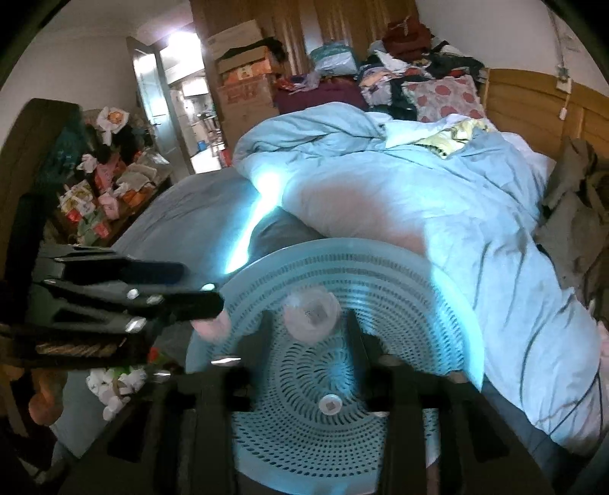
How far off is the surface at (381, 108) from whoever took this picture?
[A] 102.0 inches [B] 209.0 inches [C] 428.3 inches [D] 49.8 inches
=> D
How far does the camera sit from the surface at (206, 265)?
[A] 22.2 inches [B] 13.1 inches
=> A
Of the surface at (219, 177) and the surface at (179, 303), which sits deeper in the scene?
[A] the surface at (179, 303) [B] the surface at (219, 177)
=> B
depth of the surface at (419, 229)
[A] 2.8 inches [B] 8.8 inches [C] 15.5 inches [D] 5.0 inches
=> C
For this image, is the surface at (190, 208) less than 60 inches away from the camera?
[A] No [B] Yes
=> B
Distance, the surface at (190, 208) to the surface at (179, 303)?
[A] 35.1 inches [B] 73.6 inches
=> A
